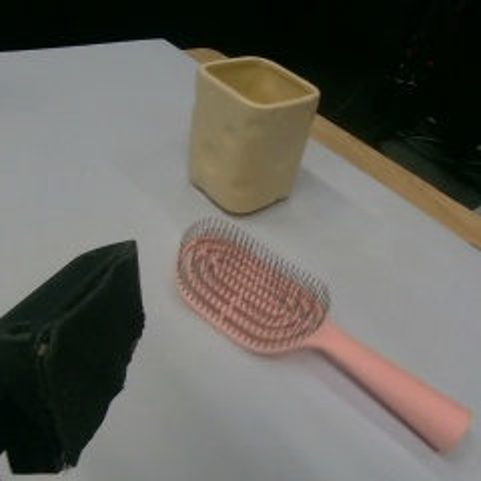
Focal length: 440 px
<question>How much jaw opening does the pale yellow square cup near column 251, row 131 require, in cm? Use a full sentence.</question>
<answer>In reality, the pale yellow square cup near column 251, row 131 is 9.8 centimetres wide.</answer>
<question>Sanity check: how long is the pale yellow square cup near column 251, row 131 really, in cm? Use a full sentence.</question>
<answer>At full length, the pale yellow square cup near column 251, row 131 measures close to 13.8 centimetres.</answer>
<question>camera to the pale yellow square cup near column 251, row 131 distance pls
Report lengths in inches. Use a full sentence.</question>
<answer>From the lens, the pale yellow square cup near column 251, row 131 is about 13.2 inches away.</answer>
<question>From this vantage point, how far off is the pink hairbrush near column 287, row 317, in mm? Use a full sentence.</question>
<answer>The z-distance from the camera to the pink hairbrush near column 287, row 317 is 305 millimetres.</answer>
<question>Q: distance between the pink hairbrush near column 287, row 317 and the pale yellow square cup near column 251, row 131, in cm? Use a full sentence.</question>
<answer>The straight-line distance between the pink hairbrush near column 287, row 317 and the pale yellow square cup near column 251, row 131 is 14.3 centimetres.</answer>
